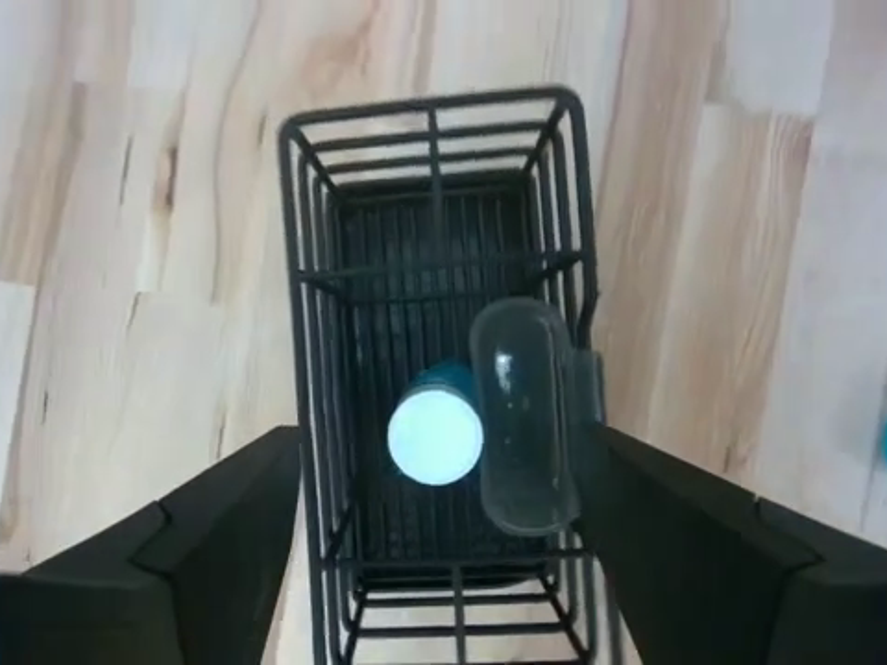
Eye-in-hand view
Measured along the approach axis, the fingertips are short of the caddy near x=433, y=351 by 13.1 cm.
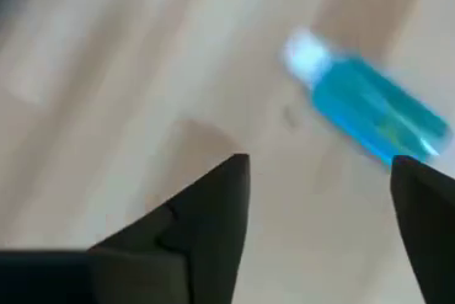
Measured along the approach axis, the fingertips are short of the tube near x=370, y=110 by 9.2 cm.
